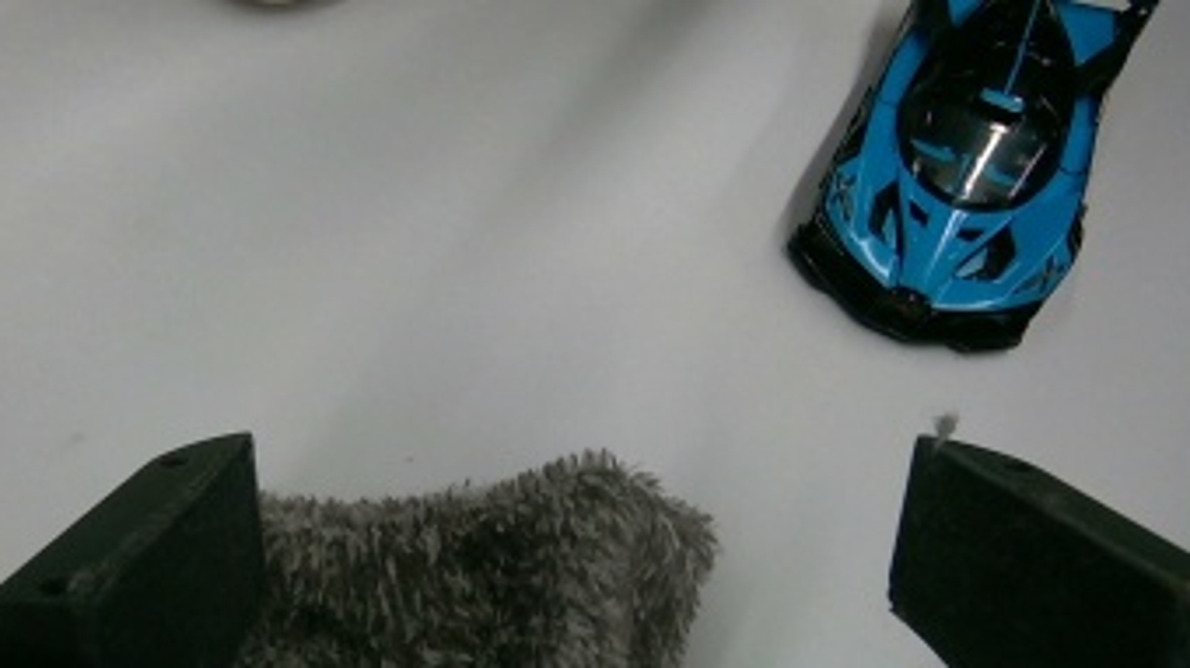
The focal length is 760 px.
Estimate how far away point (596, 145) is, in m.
0.240
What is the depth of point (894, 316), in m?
0.202
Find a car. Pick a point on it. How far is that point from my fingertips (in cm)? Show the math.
Where the fingertips would meet: pixel (576, 470), depth ≈ 11.4 cm
Car: pixel (936, 243), depth ≈ 20.0 cm
Forward = object depth - fingertip depth = 20.0 - 11.4 = 8.6 cm
Right of the fingertips ≈ 10.3 cm
Down from the fingertips ≈ -5.4 cm
Distance = √(forward² + right² + down²) = √(8.6² + 10.3² + (-5.4)²) = 14.5 cm
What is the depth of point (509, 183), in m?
0.231
